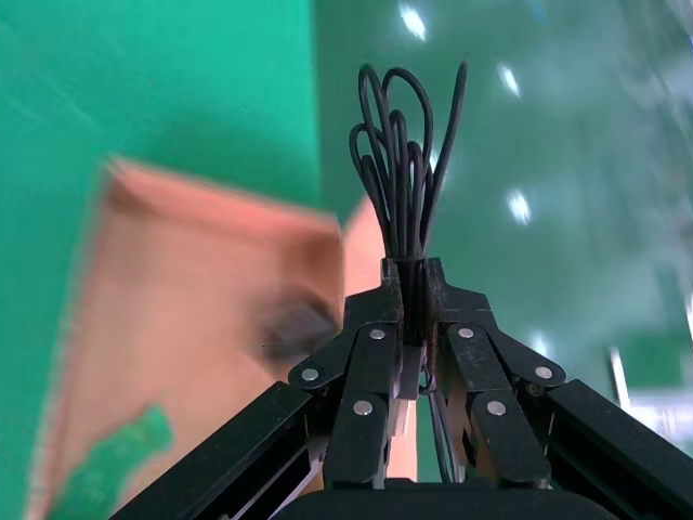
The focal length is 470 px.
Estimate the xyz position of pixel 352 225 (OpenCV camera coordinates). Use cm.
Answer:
(0.6, -3.1, 43.4)

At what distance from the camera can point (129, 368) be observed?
1.080 ft

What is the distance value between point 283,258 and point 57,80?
0.210 metres

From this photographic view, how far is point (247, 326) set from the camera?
385 millimetres

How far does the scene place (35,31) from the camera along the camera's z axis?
1.163 feet

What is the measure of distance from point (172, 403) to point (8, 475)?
0.310 feet

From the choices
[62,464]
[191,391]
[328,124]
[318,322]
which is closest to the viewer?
[62,464]

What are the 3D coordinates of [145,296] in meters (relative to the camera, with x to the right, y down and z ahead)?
(-0.143, 0.026, 0.348)

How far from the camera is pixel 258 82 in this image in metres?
0.461

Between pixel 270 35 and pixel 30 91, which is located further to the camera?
pixel 270 35

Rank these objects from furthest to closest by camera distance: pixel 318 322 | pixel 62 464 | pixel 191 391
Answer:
1. pixel 318 322
2. pixel 191 391
3. pixel 62 464

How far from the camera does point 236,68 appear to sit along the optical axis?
45.0cm

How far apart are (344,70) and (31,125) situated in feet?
1.038

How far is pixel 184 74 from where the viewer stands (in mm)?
416

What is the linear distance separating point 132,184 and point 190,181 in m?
0.039

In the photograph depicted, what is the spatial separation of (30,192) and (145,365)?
13.7 centimetres

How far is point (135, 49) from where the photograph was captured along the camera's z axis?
1.300 feet

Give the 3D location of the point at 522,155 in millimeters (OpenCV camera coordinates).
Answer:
(278, -165, 728)

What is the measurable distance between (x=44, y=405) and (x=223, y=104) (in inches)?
10.80

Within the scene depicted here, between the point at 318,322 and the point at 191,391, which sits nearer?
the point at 191,391

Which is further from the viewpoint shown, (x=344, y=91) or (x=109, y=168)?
(x=344, y=91)

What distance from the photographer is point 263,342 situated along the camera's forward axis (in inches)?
15.29

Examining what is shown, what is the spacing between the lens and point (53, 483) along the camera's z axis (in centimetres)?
28.9
